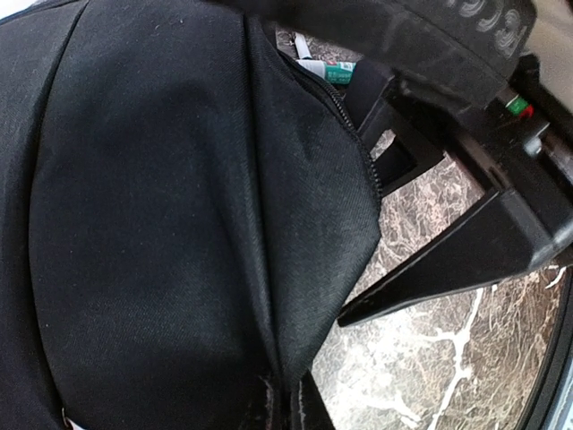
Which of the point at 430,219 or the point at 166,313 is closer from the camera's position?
the point at 166,313

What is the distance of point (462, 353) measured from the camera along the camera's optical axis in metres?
0.183

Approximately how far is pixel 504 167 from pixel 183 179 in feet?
0.318

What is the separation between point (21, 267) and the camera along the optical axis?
9.5cm

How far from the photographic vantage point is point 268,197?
0.085m

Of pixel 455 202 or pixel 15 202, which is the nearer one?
pixel 15 202

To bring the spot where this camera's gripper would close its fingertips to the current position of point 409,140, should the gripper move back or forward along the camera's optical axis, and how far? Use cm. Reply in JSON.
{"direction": "forward", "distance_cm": 2.1}

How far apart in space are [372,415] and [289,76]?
193 mm

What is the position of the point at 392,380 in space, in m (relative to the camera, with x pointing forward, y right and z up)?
(0.171, 0.074, -0.106)

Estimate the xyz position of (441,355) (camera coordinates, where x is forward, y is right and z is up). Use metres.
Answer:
(0.181, 0.115, -0.098)

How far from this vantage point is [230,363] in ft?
0.304

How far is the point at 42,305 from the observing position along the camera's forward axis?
0.092 meters

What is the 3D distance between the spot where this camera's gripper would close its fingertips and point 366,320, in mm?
35

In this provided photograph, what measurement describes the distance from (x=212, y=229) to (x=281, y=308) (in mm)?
34

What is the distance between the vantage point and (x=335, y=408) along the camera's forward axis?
0.161 m

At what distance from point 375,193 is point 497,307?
0.206m

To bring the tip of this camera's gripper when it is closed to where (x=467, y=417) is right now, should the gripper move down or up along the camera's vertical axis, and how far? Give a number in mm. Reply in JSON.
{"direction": "down", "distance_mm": 97}

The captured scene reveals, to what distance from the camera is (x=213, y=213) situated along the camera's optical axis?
9.7 cm

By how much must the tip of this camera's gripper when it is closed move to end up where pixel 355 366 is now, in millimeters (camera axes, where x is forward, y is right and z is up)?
(79, 45, -39)

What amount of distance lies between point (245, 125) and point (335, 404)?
16.5 centimetres

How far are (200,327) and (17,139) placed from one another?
0.405 feet

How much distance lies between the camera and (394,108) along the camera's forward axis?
98mm

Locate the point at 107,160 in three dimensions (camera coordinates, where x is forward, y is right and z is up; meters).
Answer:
(0.106, -0.066, 0.022)

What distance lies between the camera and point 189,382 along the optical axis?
0.091 m

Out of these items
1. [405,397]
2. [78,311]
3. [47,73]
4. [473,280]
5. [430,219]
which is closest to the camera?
[473,280]

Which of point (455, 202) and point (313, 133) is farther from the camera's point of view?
point (455, 202)

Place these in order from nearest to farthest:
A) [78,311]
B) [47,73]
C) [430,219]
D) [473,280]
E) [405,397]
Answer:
[473,280] → [78,311] → [47,73] → [405,397] → [430,219]
